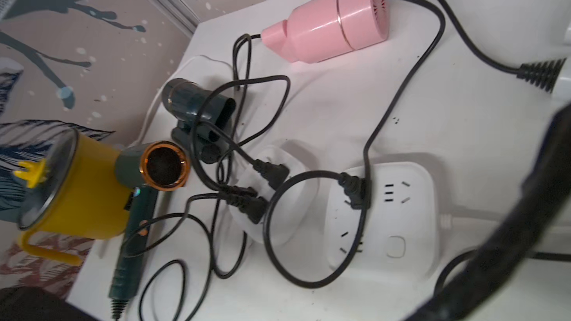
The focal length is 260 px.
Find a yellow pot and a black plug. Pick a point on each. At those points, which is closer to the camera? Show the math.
Yellow pot: at (75, 202), depth ≈ 41.3 cm
Black plug: at (352, 183), depth ≈ 21.6 cm
Depths: 21.6 < 41.3
Closer to the camera: black plug
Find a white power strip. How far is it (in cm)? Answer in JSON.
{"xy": [399, 248], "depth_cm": 21.0}
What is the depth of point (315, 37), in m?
0.32
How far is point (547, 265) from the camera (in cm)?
18.5
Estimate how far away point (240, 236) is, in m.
0.34
